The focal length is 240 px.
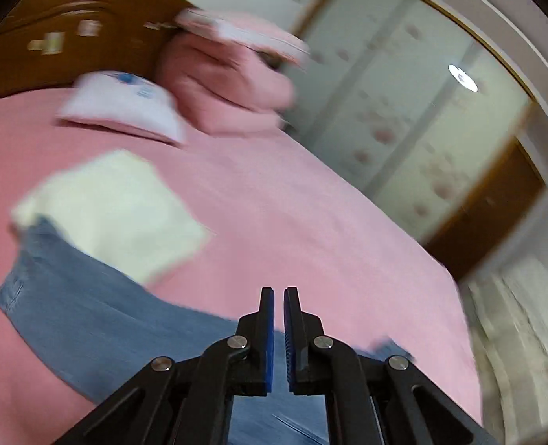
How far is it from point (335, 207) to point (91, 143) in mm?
902

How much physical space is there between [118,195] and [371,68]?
1909 mm

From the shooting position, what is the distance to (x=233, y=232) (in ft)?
1.756

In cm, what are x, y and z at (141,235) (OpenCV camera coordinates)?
(-20.3, 1.7, 33.4)

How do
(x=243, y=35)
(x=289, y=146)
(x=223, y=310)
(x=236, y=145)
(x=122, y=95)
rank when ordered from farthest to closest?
1. (x=289, y=146)
2. (x=236, y=145)
3. (x=243, y=35)
4. (x=122, y=95)
5. (x=223, y=310)

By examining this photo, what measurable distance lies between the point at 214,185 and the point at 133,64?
2.180 ft

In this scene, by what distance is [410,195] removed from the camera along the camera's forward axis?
1770 millimetres

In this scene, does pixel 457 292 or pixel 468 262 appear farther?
pixel 468 262

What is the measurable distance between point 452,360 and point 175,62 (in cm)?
151.0

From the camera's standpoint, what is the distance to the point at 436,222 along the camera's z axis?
1762 millimetres

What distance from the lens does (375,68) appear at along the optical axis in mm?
1483

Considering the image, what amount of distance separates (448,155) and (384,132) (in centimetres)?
56.9

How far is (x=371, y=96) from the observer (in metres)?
1.588

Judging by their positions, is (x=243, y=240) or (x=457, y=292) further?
(x=457, y=292)

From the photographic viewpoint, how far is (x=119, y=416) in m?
0.041

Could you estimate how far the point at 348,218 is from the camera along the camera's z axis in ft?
3.234

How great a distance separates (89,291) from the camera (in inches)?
8.63

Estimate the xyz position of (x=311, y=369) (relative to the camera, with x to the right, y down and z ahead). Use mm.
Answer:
(13, 49, 69)

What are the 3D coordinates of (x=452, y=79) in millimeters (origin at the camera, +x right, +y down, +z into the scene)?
(1383, -1149, 1265)

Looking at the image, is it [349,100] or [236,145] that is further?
[349,100]

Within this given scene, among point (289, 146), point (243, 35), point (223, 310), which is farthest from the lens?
point (289, 146)

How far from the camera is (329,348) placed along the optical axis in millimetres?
73

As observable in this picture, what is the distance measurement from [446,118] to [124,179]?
6.744 ft
